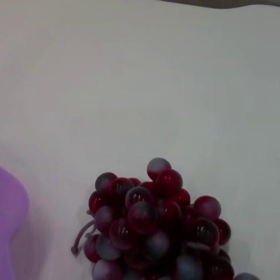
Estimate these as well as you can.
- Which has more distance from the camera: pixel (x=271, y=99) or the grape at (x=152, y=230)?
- pixel (x=271, y=99)
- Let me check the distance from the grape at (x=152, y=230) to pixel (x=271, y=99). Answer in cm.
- 23 cm
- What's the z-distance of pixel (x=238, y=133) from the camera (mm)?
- 343 mm
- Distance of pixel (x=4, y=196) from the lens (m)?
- 0.27 m
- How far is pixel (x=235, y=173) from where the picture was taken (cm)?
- 31 cm
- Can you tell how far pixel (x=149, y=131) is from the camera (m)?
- 0.35 m
